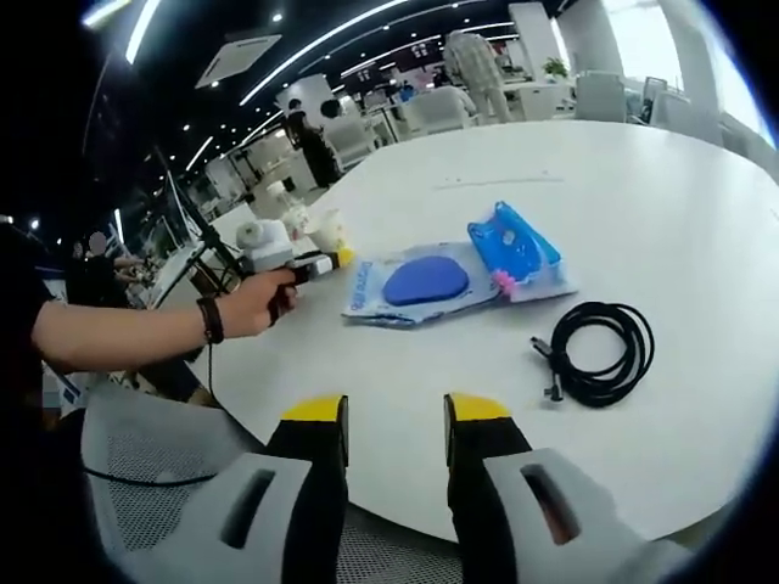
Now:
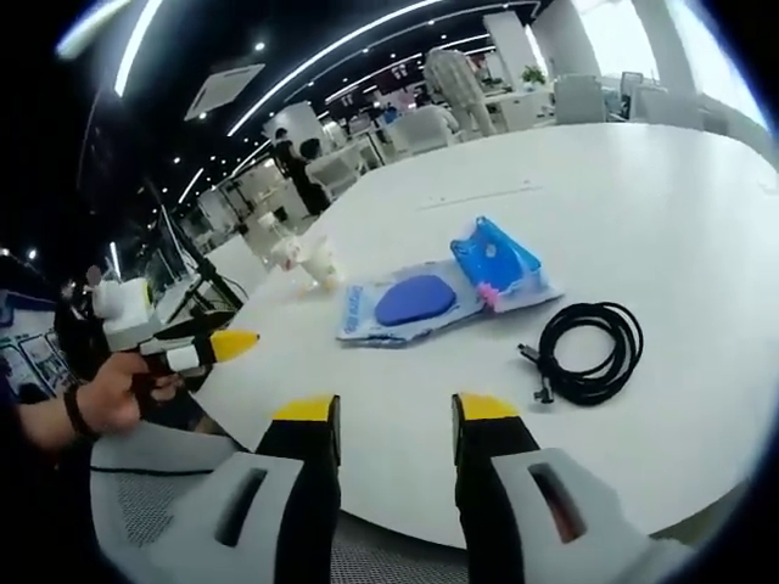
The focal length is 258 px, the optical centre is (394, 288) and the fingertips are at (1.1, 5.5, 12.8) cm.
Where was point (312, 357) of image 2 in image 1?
[316, 333]
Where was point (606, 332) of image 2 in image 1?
[618, 335]
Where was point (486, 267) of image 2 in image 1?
[502, 254]
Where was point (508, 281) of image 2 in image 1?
[525, 271]
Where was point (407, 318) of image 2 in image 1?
[417, 298]
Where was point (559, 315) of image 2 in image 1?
[573, 311]
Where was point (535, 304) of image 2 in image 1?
[550, 297]
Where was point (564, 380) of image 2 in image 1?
[574, 379]
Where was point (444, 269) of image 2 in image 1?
[459, 251]
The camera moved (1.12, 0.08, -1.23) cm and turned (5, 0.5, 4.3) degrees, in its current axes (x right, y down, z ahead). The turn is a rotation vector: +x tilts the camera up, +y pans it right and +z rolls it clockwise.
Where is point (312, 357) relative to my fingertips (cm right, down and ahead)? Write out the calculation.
In image 1: (316, 333)
Lens distortion: small
With the camera's turn undone = (316, 333) rotated by (-5, -0.5, -4.3) degrees = (316, 363)
Parallax in y = 363 - 357 = 6 px, too small to triangulate
Estimated depth: about 35.3 cm
Right of the camera: about -11.9 cm
Down from the camera: about 10.0 cm
From the fingertips = (right, down, depth) - fingertips = (-11.9, 10.0, 35.3) - (1.1, 5.5, 12.8) = (-13.0, 4.5, 22.5) cm
Would the fingertips close on that exact spot? no
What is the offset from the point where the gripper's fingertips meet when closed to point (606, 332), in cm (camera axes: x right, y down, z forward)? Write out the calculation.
In image 1: (618, 335)
Lens distortion: too large to triangulate
Estimated depth: about 18.8 cm
Right of the camera: about 21.1 cm
Down from the camera: about 4.4 cm
From the fingertips = (right, down, depth) - fingertips = (21.1, 4.4, 18.8) - (1.1, 5.5, 12.8) = (20.0, -1.1, 6.0) cm
Would the fingertips close on that exact spot? no
